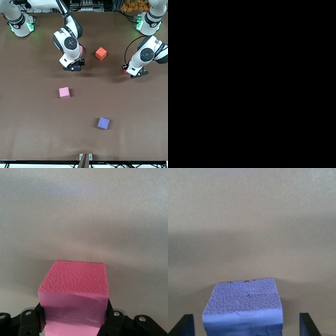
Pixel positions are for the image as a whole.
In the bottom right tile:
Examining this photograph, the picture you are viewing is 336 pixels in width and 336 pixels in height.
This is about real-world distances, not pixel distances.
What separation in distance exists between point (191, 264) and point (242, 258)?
0.05 m

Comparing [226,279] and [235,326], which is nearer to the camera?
[235,326]

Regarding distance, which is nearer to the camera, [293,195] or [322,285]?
[293,195]

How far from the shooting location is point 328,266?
178 millimetres

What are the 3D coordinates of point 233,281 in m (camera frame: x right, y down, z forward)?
(-0.018, 0.030, 0.181)

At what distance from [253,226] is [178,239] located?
7.1 centimetres

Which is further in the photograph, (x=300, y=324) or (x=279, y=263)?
(x=279, y=263)

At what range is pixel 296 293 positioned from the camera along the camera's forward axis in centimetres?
18.5

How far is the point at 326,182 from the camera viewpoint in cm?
15.8

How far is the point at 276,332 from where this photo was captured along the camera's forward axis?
0.13 metres

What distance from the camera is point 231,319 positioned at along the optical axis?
0.12 metres

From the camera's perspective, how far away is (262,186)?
160 millimetres

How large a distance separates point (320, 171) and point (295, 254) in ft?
0.26

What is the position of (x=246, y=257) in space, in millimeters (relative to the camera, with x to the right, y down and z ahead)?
(-5, 5, 176)

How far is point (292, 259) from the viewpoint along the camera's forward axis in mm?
176

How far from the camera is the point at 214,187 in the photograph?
6.32 inches

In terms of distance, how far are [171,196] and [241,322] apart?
12.3 cm
